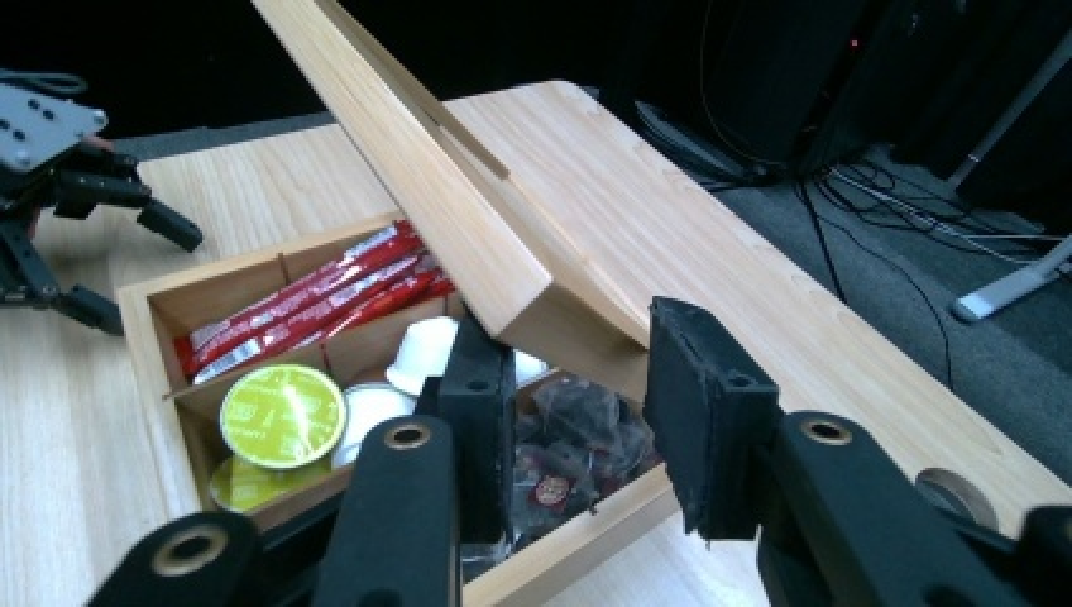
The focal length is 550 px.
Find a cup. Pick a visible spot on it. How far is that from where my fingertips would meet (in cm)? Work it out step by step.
Where the fingertips would meet: pixel (578, 335), depth ~ 11.2 cm
Cup: pixel (431, 335), depth ~ 28.5 cm
Forward = object depth - fingertip depth = 28.5 - 11.2 = 17.3 cm
Right of the fingertips ~ -6.3 cm
Down from the fingertips ~ 1.0 cm
Total distance = sqrt(forward**2 + right**2 + down**2) = sqrt(17.3**2 + (-6.3)**2 + 1.0**2) = 18.4 cm
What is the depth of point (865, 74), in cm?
140.5
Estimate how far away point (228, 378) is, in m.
0.256
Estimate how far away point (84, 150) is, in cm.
34.9
